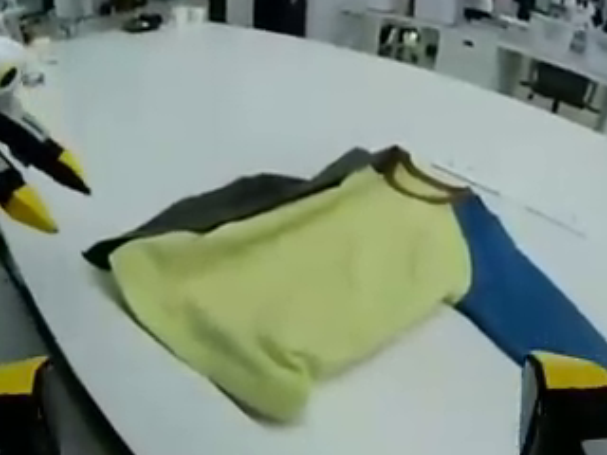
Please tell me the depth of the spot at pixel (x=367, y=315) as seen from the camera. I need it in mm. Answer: 347mm
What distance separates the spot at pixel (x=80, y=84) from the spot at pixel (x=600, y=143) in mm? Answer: 1364mm
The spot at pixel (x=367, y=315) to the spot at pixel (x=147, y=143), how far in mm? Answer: 475mm
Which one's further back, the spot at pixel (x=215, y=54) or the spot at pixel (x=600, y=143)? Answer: the spot at pixel (x=215, y=54)
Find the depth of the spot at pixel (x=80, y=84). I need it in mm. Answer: 889mm
